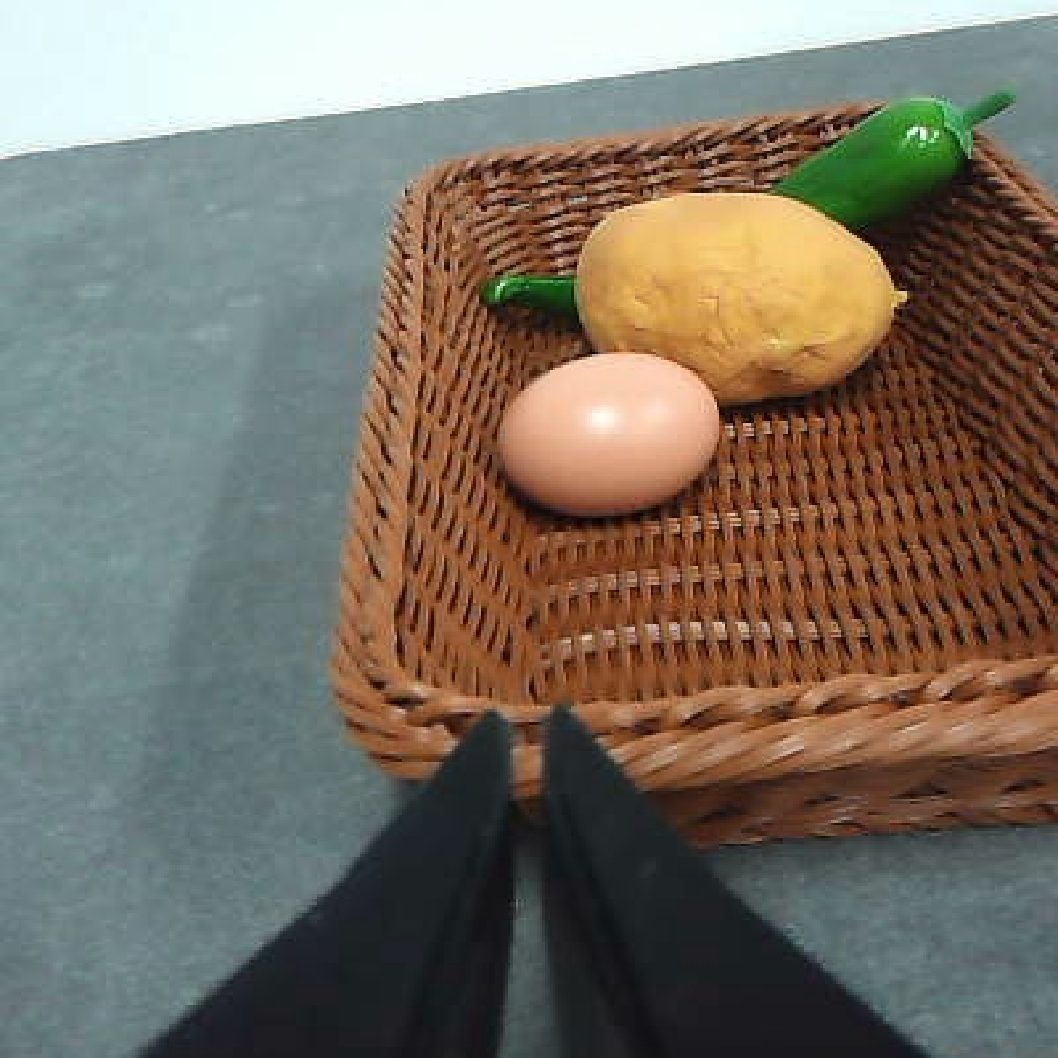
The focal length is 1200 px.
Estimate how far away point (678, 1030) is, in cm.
7.0
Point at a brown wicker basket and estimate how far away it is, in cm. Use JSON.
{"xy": [993, 580], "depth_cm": 29.4}
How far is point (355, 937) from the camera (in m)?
0.081
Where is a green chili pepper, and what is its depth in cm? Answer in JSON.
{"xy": [911, 144], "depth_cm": 37.6}
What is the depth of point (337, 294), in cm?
49.4
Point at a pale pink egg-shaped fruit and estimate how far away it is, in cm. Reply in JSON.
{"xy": [604, 435], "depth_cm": 30.7}
